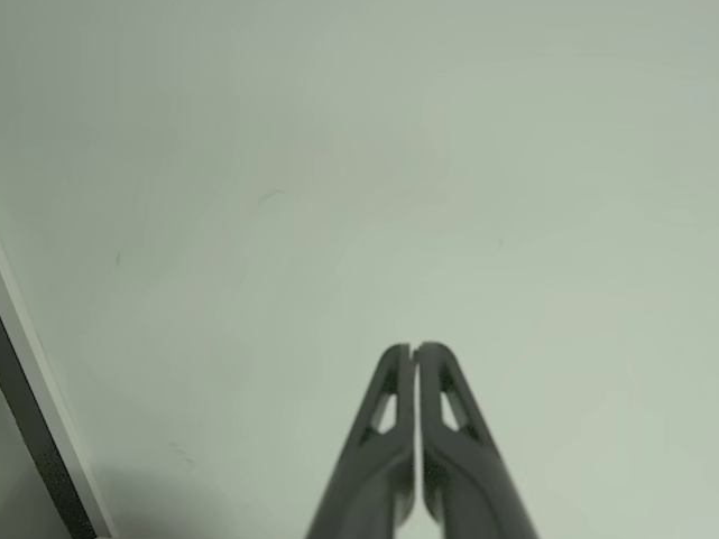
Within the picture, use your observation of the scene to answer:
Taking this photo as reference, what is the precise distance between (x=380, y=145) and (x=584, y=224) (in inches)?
8.85

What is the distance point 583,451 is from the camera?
685 millimetres

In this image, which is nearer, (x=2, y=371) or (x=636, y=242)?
(x=636, y=242)

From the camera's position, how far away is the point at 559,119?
1.691 feet

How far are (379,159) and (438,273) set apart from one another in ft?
0.455

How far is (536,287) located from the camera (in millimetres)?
591

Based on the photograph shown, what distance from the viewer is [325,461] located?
72.8 cm

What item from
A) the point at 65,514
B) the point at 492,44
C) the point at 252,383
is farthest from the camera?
the point at 65,514

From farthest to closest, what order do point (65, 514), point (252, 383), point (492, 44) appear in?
1. point (65, 514)
2. point (252, 383)
3. point (492, 44)

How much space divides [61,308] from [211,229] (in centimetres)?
21.9

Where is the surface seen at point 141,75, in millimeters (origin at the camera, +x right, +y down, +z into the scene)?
(-199, -178, 531)

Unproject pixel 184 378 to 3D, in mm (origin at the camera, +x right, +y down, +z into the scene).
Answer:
(-216, 135, 685)

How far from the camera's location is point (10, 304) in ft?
2.118

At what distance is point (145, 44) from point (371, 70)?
0.204 meters

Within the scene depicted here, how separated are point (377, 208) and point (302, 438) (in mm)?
334

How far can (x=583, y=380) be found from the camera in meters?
0.637

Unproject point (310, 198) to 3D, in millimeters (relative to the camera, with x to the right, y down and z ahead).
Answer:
(-49, -71, 569)

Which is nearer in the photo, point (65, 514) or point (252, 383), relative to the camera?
point (252, 383)

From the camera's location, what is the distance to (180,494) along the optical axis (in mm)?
781

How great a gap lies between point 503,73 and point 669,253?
0.261 m

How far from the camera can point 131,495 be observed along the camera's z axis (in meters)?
0.791

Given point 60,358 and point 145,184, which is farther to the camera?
point 60,358

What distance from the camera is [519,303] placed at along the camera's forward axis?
1.971 feet
